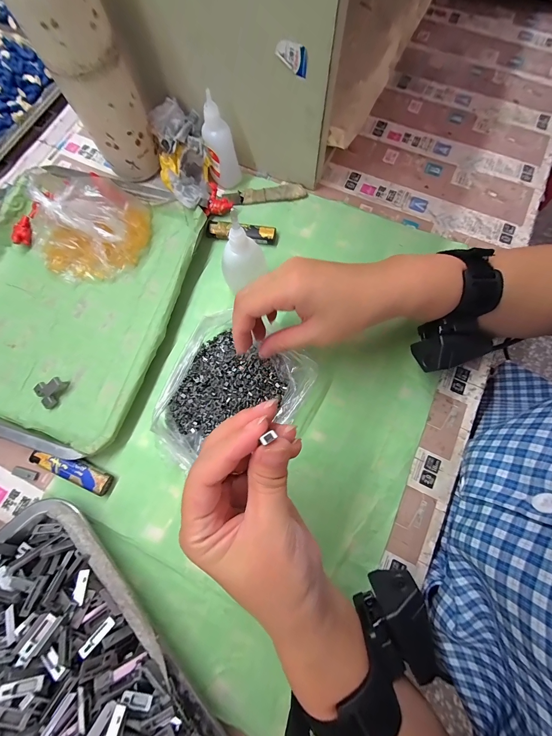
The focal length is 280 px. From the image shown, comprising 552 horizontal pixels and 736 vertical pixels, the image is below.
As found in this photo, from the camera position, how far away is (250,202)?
0.342 meters

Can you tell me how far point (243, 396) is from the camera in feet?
0.858

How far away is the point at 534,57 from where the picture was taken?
0.372 metres

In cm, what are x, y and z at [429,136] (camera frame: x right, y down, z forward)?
(19.6, -29.5, 35.7)

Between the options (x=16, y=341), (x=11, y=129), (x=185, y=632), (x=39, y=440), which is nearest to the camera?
(x=185, y=632)

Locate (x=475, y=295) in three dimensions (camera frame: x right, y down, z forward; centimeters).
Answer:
(15.7, -5.7, 22.0)

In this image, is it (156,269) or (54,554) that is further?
(156,269)

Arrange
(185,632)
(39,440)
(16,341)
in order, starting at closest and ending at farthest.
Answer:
(185,632) → (39,440) → (16,341)

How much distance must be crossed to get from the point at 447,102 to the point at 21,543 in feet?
2.231

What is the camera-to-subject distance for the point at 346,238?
0.326 m

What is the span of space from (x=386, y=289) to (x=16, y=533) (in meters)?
0.363

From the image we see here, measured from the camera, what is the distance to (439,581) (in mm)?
231

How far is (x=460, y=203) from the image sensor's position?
332 mm

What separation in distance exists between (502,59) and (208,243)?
464 mm

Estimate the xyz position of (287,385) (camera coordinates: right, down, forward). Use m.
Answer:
(0.011, 0.017, 0.270)

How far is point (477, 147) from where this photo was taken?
346 millimetres

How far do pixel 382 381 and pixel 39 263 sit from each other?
0.406 m

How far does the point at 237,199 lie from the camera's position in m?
0.337

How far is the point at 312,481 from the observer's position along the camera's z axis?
0.259 metres

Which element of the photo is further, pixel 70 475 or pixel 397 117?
pixel 397 117

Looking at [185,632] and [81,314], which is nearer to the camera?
[185,632]

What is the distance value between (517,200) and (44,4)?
476 mm

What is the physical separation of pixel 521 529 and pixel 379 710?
131mm
